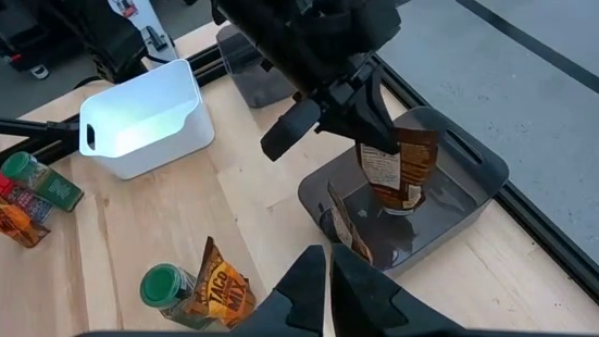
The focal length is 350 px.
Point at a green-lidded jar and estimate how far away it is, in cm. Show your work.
Pixel: (30, 173)
Opposite edges: (35, 193), (49, 168)
Apparent span = √((49 − 35)² + (193 − 168)²) = 29 px
Actual span ≈ 4.2 cm
Depth = focal length × actual span ÷ apparent span = 350 × 4.2 ÷ 29 = 50.7 cm
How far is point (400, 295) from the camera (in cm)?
7.1
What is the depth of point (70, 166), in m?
0.63
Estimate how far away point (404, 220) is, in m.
0.44
